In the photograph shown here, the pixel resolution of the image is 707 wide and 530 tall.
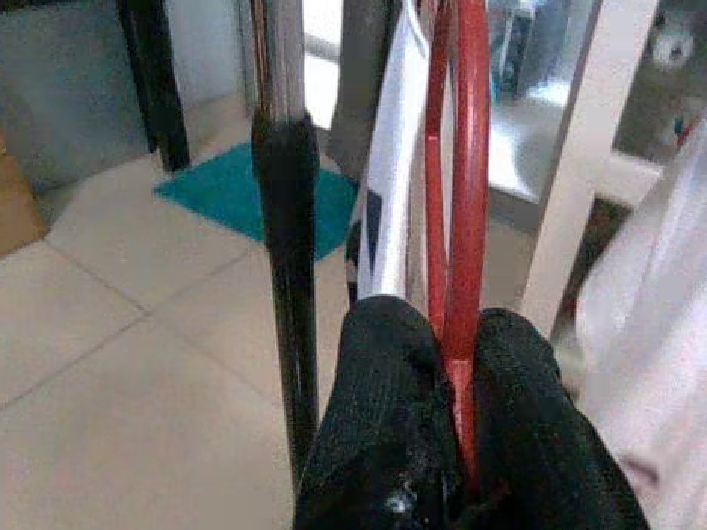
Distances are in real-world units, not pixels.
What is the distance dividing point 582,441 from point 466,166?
1.38 inches

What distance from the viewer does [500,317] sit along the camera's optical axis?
0.289 ft

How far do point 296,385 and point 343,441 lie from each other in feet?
1.086

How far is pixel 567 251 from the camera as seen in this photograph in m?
0.858

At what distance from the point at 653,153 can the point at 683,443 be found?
23.39 inches

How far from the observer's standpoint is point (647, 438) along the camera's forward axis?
0.914ft

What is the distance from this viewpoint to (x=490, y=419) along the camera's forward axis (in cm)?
7.1

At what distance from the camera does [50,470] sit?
93.5 centimetres

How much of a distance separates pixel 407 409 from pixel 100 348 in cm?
115.9

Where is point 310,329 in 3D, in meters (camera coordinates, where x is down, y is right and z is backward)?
(0.038, -0.025, -0.363)

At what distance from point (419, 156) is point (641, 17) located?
0.617 meters

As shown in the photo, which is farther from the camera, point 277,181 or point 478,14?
point 277,181

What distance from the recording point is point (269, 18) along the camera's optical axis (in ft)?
0.794

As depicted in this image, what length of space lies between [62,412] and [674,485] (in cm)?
97.4

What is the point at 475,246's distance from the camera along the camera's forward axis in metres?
0.077

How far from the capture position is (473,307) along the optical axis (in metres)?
0.080

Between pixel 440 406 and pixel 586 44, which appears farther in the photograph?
pixel 586 44

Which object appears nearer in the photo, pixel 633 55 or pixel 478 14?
pixel 478 14

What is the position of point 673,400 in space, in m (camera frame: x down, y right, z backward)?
(0.060, 0.142, -0.262)

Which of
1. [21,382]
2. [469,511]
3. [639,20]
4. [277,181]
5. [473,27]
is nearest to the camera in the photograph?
[469,511]

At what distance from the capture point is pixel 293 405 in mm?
404

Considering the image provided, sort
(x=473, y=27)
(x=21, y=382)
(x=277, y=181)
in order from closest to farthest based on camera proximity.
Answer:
(x=473, y=27), (x=277, y=181), (x=21, y=382)

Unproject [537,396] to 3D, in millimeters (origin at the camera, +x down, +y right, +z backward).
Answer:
(15, 22, -71)
